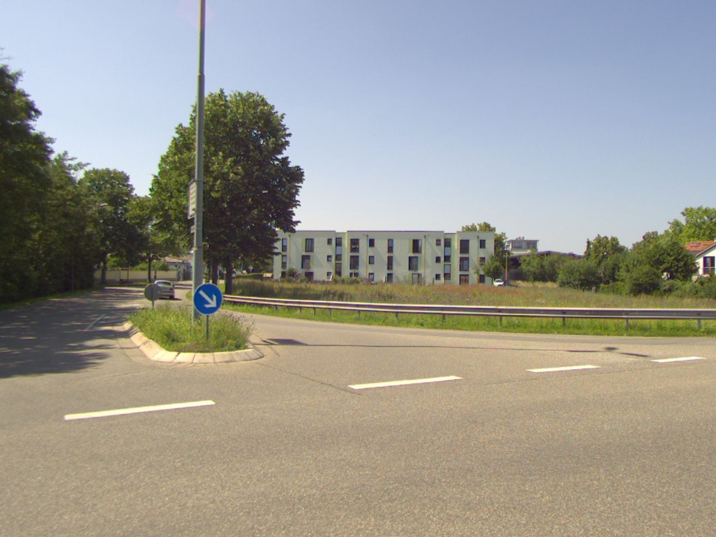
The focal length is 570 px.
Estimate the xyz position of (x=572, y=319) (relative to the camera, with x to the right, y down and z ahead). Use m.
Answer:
(6.64, 1.50, 17.60)

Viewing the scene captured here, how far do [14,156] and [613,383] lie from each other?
26.2m

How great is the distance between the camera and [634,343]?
1276 centimetres

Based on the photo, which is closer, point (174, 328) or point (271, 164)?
point (174, 328)

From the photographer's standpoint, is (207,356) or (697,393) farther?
(207,356)

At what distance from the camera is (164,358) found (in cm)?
1055

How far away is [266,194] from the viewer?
38831 millimetres

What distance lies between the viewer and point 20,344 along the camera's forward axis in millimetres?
12432

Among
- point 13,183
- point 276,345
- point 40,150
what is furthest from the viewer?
point 13,183

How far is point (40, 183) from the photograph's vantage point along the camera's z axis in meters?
30.3

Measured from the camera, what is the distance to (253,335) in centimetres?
1398

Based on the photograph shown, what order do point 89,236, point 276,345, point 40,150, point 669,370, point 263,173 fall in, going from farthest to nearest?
point 89,236 > point 263,173 > point 40,150 > point 276,345 > point 669,370

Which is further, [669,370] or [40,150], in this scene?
[40,150]

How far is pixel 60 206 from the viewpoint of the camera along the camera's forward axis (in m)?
39.7

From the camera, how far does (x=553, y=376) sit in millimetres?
8333

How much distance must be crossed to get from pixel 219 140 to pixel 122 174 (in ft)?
126

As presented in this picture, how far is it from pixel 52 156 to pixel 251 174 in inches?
545

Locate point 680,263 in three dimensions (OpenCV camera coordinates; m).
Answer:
(35.48, -0.55, 62.30)

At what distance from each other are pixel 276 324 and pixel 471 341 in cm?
667

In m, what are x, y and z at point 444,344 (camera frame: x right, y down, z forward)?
(1.84, 1.56, 12.23)

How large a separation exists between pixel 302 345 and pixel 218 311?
4583mm

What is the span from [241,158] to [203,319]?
93.1 ft

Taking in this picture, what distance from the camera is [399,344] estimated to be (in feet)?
40.0
